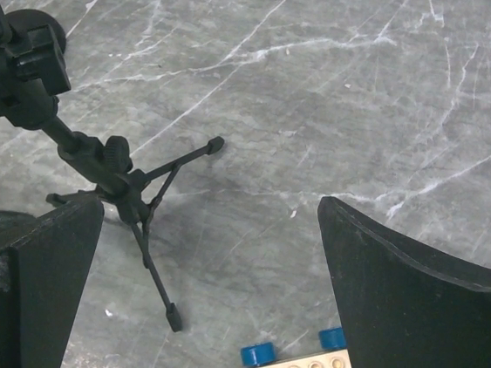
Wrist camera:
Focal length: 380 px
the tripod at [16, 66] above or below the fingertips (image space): Above.
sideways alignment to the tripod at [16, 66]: Left 77 mm.
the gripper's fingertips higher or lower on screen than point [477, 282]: Higher.
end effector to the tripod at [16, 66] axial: 43 mm.
